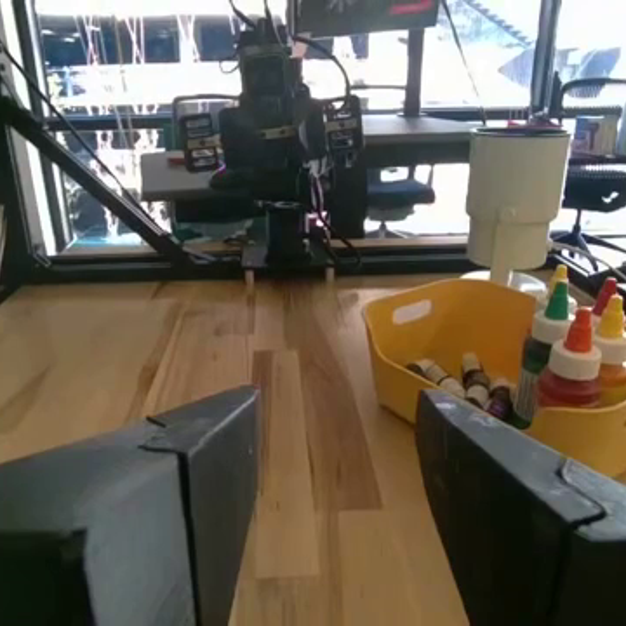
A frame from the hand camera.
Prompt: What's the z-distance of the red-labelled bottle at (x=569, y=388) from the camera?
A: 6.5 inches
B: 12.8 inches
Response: B

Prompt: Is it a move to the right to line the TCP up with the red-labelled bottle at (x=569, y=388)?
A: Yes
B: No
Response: A

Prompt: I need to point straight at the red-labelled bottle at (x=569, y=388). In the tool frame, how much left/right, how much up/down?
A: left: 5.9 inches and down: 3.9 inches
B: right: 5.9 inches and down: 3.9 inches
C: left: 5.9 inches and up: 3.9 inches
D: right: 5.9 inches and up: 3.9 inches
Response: B

